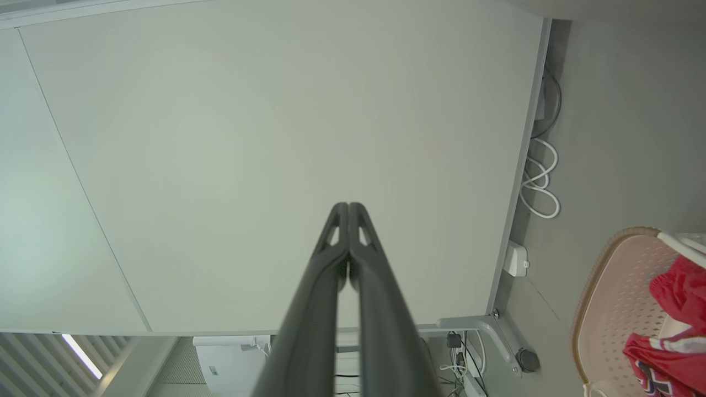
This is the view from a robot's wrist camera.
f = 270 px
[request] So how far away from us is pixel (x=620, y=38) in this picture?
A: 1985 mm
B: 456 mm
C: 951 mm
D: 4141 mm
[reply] B
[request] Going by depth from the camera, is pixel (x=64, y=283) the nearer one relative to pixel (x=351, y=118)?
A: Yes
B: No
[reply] B
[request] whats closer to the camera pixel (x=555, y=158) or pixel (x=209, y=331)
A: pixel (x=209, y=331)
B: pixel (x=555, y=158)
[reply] B
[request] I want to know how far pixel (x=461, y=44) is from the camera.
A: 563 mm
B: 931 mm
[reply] A
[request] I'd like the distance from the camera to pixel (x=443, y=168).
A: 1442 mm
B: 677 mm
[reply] B
